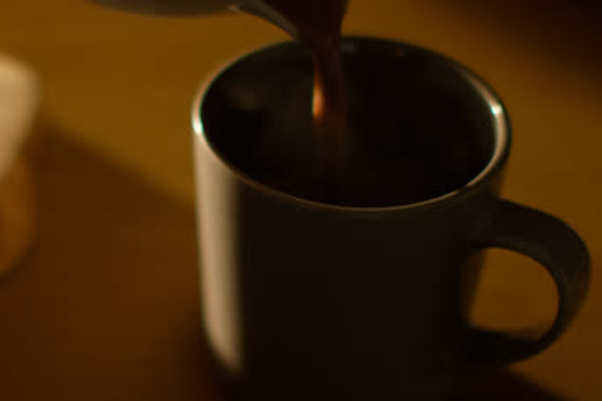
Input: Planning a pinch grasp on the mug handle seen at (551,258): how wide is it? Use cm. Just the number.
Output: 3.2
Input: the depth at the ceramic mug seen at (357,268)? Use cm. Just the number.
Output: 32.9
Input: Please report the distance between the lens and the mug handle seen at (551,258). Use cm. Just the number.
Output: 32.9
